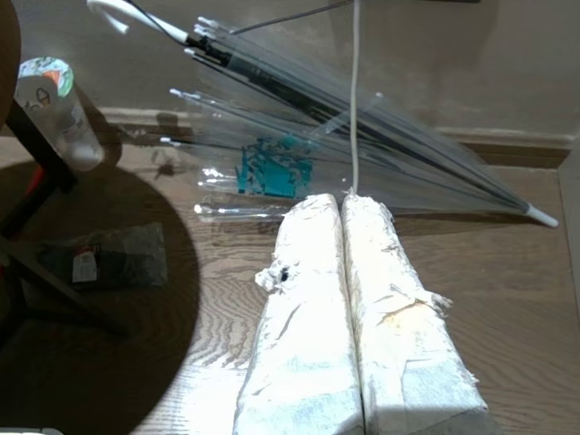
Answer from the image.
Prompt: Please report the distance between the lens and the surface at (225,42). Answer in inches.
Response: 25.0 in

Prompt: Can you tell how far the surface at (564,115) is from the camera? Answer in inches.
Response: 31.4 in

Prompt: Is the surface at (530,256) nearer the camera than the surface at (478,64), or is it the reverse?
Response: The surface at (478,64)

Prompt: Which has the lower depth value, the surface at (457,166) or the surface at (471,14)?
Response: The surface at (471,14)

